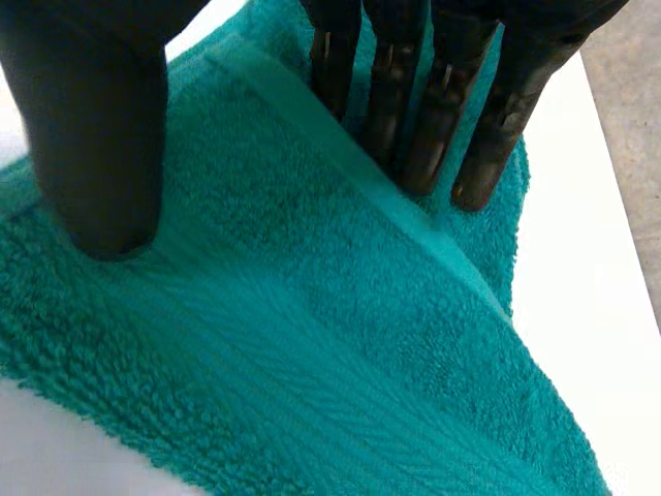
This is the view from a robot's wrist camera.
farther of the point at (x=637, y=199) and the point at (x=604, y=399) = point at (x=637, y=199)
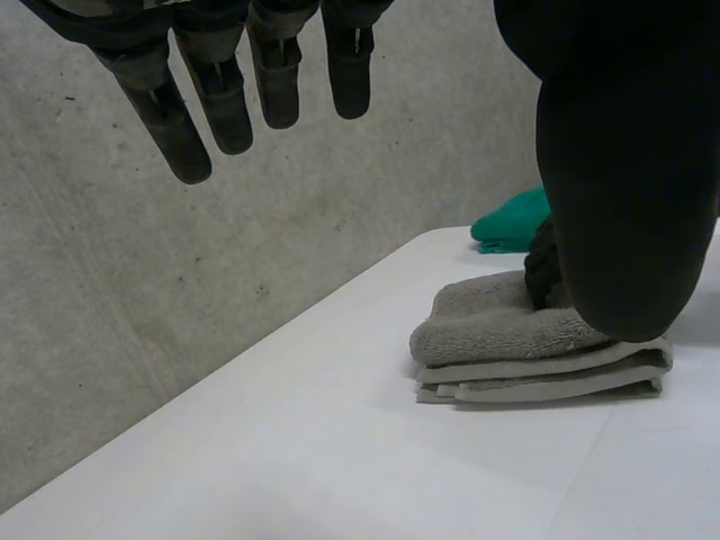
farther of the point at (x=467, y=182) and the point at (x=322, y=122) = point at (x=467, y=182)
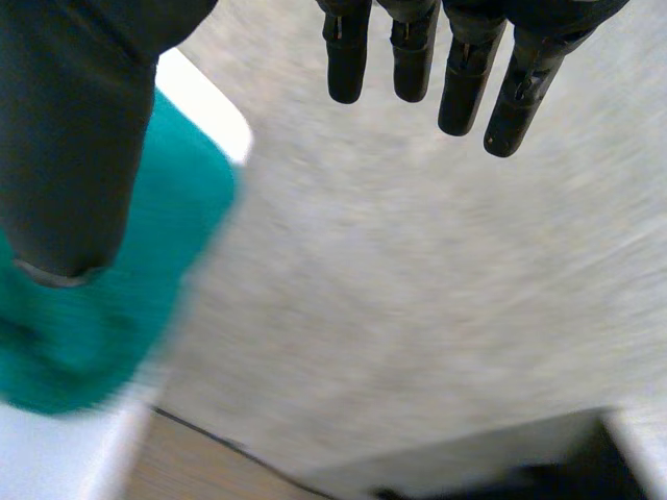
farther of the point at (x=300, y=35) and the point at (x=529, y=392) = point at (x=529, y=392)
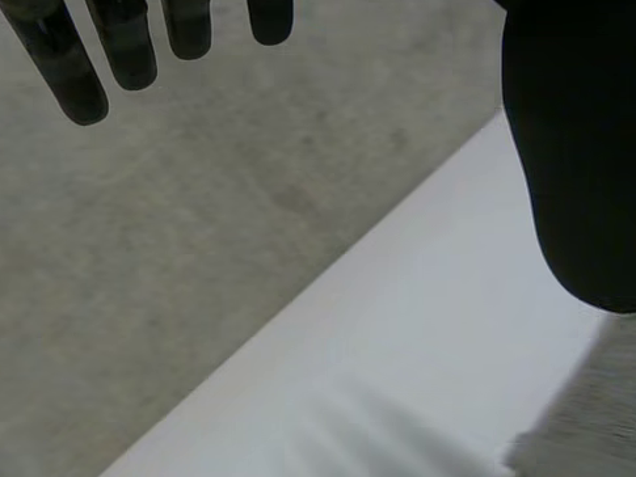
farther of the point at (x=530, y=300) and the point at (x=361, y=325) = point at (x=361, y=325)
